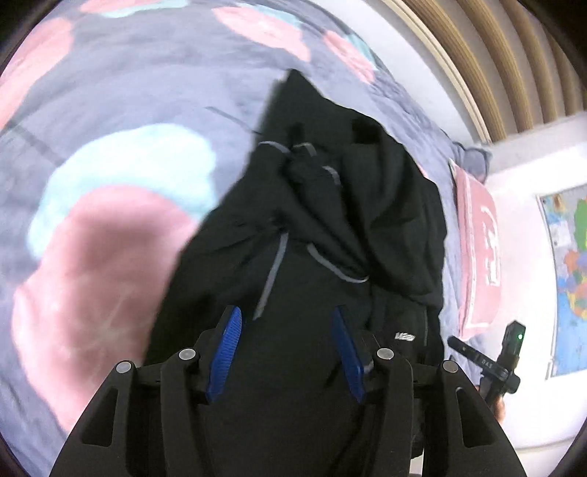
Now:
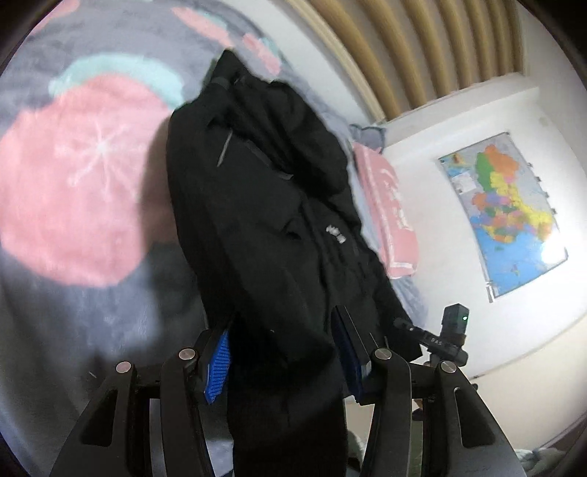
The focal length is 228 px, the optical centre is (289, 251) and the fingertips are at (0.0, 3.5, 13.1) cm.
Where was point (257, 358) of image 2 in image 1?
out of view
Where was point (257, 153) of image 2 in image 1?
[321, 260]
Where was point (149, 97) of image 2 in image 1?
[157, 212]
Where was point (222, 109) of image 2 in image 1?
[270, 212]
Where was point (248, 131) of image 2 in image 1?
[309, 237]
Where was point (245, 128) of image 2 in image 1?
[305, 234]
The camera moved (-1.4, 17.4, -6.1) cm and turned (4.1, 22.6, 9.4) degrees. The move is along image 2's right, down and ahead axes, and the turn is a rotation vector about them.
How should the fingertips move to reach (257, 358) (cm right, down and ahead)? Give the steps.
Match in image 1: out of view, so can't triangulate
Depth ≈ 12.6 cm
Right of the camera ≈ -2.0 cm
Down from the camera ≈ 6.5 cm
From the fingertips = (right, down, depth) − fingertips = (-2.0, 6.5, 12.6) − (0.0, 3.5, 13.1) = (-2.0, 3.0, -0.5) cm
Would closing now pinch that exact spot? no
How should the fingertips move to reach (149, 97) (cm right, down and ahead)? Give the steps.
Match in image 1: (157, 212)
Lens distortion: too large to triangulate
Depth ≈ 17.6 cm
Right of the camera ≈ -15.9 cm
Down from the camera ≈ -17.4 cm
From the fingertips = (right, down, depth) − fingertips = (-15.9, -17.4, 17.6) − (0.0, 3.5, 13.1) = (-15.9, -20.9, 4.5) cm
Would closing now pinch that exact spot? no
